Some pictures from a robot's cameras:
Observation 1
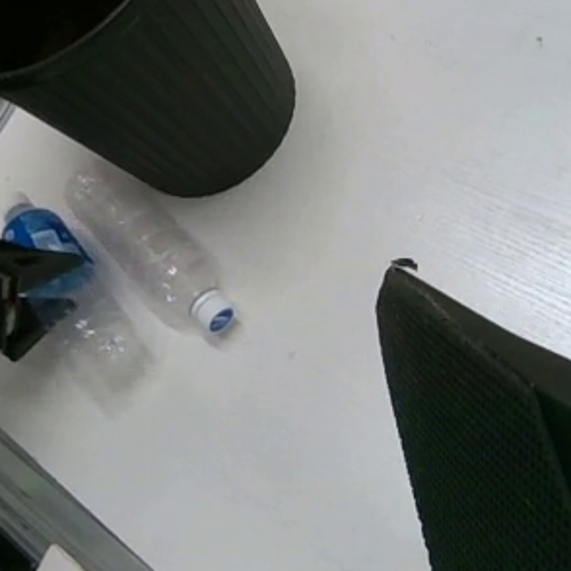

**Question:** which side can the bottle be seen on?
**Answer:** left

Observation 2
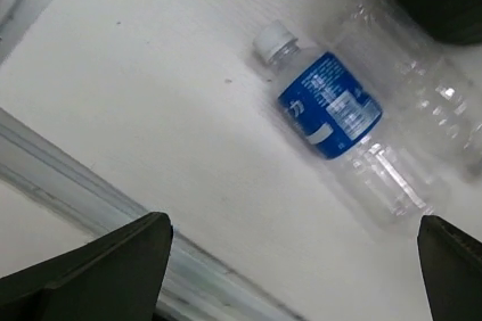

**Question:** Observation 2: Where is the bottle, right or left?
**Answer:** right

